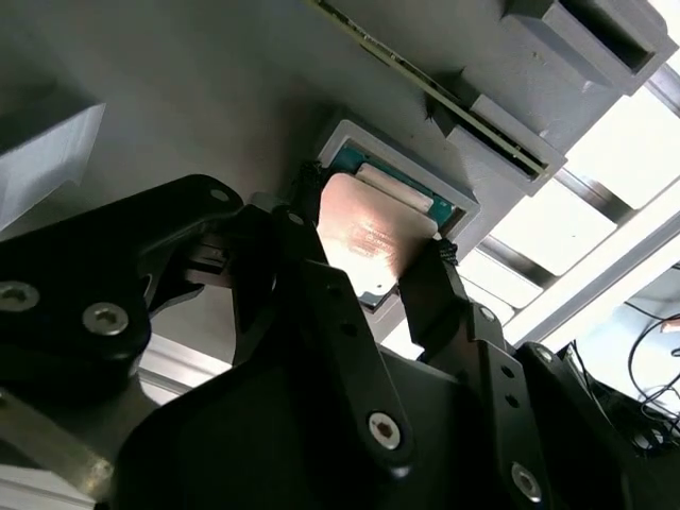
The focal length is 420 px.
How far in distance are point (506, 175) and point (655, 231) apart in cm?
9.3

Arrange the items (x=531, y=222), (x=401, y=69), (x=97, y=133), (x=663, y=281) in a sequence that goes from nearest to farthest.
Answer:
(x=401, y=69), (x=97, y=133), (x=531, y=222), (x=663, y=281)

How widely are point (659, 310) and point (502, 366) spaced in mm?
1322

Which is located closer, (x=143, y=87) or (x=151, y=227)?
(x=151, y=227)

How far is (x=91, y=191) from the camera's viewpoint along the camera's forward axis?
6.12 inches

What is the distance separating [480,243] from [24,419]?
0.161 meters

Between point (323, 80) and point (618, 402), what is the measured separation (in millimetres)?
1763

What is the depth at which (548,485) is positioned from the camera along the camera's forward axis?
6.8 cm

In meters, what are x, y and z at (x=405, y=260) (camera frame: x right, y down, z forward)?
(0.024, 0.003, 0.153)

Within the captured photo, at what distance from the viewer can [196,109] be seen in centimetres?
13.9

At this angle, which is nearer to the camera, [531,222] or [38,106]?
[38,106]

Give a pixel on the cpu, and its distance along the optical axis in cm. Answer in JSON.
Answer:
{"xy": [367, 239], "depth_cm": 14.7}

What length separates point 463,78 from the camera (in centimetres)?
13.2

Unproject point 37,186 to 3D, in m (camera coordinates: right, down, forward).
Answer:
(-0.091, -0.020, 0.127)

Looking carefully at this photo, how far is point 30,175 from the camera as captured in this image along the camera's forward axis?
0.390 ft

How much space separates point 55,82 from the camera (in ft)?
0.439

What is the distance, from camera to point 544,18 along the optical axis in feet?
0.336

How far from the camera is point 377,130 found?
14.1 centimetres
